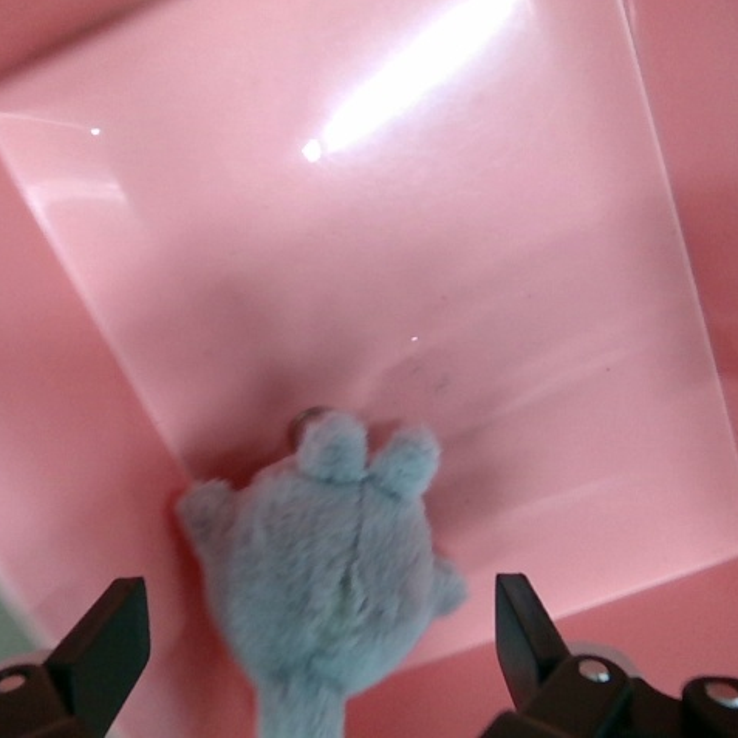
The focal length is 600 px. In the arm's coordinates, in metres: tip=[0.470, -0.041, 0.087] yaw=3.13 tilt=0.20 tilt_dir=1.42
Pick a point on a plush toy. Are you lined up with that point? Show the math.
Plush toy: pixel (328, 582)
Where the gripper would land: (332, 498)
Error right in the image ≈ -0.001 m
Error up in the image ≈ -0.024 m
Image right, in the arm's axes = (cos(yaw), sin(yaw)) = (cos(3.13), sin(3.13)) = (-1.000, 0.012)
Image up, in the arm's axes = (-sin(yaw), cos(yaw)) = (-0.012, -1.000)
Move = error right × image right + error up × image up = -0.001 × (-1.000, 0.012) + (-0.024) × (-0.012, -1.000) = (0.001, 0.024) m
Target = tip + move = (0.470, -0.041) + (0.001, 0.024) = (0.471, -0.017) m
Distance to move = √(0.001² + 0.024²) = 0.024 m
Lined up (within 0.02 m)? 0.024 ≥ 0.02, so no
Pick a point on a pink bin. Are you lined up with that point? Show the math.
Pink bin: pixel (537, 226)
Where the gripper would land: (332, 498)
Error right in the image ≈ 0.076 m
Error up in the image ≈ 0.089 m
Image right, in the arm's axes = (cos(yaw), sin(yaw)) = (cos(3.13), sin(3.13)) = (-1.000, 0.012)
Image up, in the arm's axes = (-sin(yaw), cos(yaw)) = (-0.012, -1.000)
Move = error right × image right + error up × image up = 0.076 × (-1.000, 0.012) + 0.089 × (-0.012, -1.000) = (-0.077, -0.088) m
Target = tip + move = (0.470, -0.041) + (-0.077, -0.088) = (0.393, -0.129) m
Distance to move = √((-0.077)² + (-0.088)²) = 0.117 m
Lined up (within 0.02 m)? 0.117 ≥ 0.02, so no
